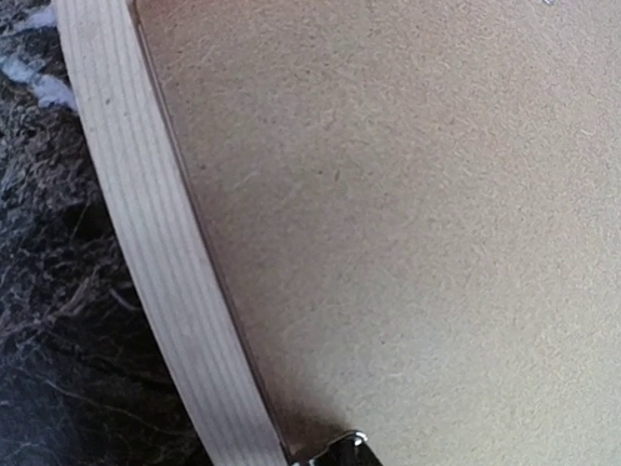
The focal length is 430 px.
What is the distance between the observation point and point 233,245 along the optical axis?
3.73 inches

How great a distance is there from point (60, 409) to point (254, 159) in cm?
7.6

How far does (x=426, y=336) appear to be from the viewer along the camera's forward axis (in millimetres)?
110

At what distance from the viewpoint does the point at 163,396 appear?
92 mm

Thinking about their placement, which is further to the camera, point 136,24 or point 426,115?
point 426,115

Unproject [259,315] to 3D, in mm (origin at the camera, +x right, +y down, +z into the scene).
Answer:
(-12, 19, 97)

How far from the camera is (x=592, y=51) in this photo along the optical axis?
129 millimetres

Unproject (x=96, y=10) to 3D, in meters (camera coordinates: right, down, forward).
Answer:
(-0.045, -0.049, 0.076)

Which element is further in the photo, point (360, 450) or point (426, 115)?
point (426, 115)

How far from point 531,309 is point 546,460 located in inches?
2.48

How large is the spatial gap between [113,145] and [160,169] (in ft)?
0.04

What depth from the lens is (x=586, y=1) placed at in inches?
5.05

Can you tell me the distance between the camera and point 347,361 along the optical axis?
0.341 feet

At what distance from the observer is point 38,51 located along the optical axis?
78 millimetres

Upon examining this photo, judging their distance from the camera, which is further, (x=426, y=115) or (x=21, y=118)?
(x=426, y=115)

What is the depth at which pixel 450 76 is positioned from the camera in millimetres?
110

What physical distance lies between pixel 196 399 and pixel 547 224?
0.367 ft

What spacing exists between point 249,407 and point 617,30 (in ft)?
0.63

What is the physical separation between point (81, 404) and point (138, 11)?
0.307 ft

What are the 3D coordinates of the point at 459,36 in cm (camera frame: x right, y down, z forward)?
(4.4, -5.6, 11.0)

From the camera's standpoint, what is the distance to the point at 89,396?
0.09 m
